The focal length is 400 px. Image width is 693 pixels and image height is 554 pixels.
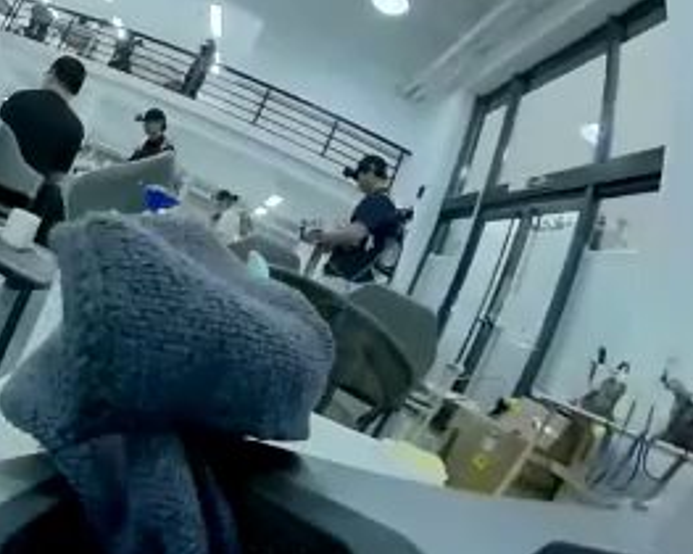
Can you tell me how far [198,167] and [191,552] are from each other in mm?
6034

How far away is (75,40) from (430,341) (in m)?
6.601

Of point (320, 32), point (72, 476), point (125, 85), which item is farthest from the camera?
point (320, 32)

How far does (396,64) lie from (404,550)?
7.123m

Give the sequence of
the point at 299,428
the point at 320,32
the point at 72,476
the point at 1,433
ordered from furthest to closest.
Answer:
the point at 320,32 > the point at 1,433 > the point at 299,428 > the point at 72,476

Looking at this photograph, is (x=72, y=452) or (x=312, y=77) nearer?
(x=72, y=452)

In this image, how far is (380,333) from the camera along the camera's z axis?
0.877 meters

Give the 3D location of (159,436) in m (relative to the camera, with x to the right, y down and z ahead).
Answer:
(-0.037, 0.036, 0.077)

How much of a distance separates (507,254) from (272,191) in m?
3.234

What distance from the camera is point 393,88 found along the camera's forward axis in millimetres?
6437

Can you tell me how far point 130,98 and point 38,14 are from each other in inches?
86.84

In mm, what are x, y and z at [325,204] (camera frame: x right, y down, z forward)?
(-288, -1085, 6125)

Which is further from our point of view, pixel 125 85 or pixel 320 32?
pixel 320 32

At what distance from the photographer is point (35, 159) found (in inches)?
51.94

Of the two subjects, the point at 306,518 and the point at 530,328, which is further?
the point at 530,328

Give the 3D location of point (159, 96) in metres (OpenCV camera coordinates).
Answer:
(-2.652, -2.796, 5.206)

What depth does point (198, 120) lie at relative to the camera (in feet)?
17.832

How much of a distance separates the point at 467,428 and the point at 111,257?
2.795m

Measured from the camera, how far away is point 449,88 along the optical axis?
6.107 metres

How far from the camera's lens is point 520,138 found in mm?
4941

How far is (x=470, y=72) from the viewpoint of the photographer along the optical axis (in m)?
5.665

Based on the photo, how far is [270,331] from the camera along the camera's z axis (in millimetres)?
92

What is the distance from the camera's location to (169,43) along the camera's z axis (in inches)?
201.93
